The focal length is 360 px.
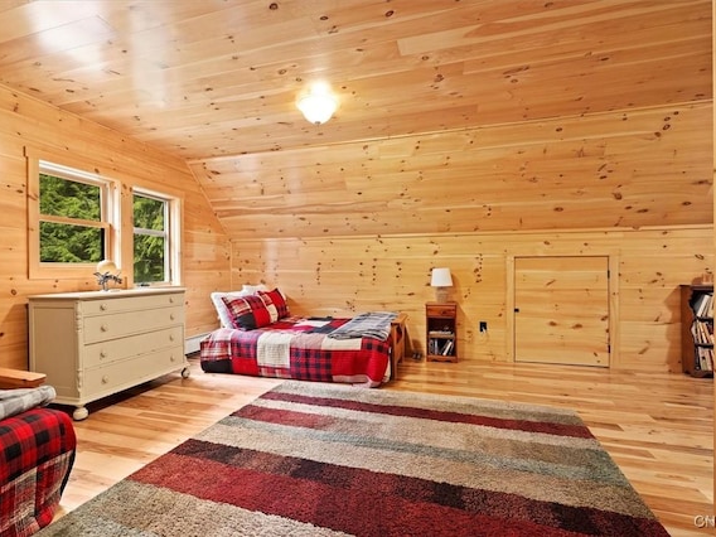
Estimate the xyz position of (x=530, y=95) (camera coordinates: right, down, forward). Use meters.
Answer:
(1.30, -1.32, 2.78)

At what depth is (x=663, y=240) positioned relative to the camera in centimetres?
383

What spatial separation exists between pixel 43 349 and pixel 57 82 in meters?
1.91

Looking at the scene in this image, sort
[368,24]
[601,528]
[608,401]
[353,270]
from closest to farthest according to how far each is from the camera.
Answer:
[601,528], [368,24], [608,401], [353,270]

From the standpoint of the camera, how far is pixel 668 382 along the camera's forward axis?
3456 millimetres

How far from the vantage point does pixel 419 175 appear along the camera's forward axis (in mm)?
3836

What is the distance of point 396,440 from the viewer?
7.33 feet

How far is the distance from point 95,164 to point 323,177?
7.13 feet

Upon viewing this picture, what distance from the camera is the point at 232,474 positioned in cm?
183

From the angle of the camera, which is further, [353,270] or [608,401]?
[353,270]

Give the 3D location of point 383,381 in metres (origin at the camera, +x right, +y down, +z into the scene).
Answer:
(0.23, 1.04, 3.31)

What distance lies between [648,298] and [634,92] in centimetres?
217

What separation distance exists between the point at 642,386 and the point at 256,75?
13.6ft

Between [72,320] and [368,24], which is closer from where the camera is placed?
[368,24]

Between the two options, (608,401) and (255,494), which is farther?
(608,401)

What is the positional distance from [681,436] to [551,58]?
2533 mm

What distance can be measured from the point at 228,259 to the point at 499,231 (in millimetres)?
3636

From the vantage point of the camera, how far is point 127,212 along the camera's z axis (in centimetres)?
343

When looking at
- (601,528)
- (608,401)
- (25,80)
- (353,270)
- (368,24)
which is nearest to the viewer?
(601,528)

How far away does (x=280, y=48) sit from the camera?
2132 millimetres

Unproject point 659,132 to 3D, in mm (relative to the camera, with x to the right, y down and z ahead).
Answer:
(2570, -1158, 3178)

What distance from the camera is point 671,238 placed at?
3820 mm

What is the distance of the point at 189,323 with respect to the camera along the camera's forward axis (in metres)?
4.20
